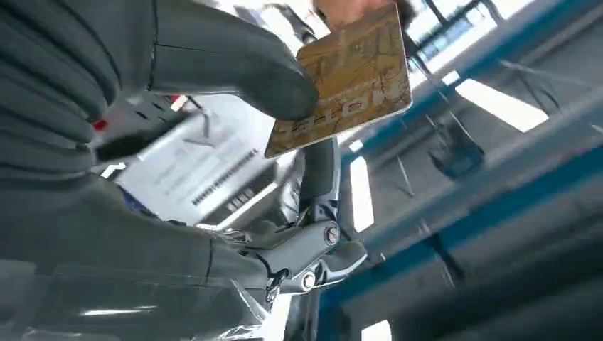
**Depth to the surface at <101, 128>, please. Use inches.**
41.9 inches

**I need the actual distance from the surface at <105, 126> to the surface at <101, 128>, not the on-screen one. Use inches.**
0.7 inches

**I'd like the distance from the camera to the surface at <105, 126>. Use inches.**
41.7 inches

